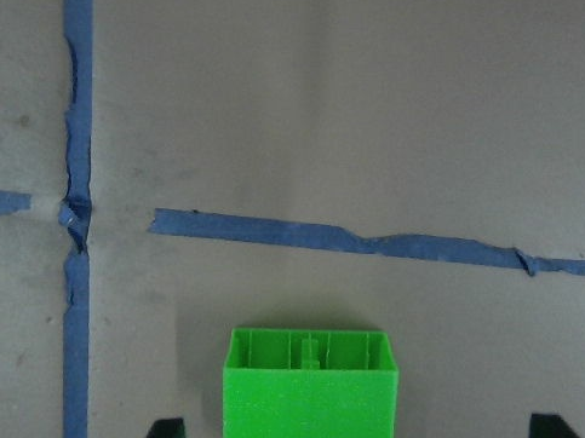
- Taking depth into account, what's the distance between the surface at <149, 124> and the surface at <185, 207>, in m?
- approx. 0.033 m
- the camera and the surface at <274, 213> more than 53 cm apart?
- no
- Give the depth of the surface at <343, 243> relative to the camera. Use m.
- approx. 0.218 m
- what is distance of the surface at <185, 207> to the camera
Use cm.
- approx. 21.4 cm
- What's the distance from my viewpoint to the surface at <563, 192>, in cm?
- approx. 21.3 cm
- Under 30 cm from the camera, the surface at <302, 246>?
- yes
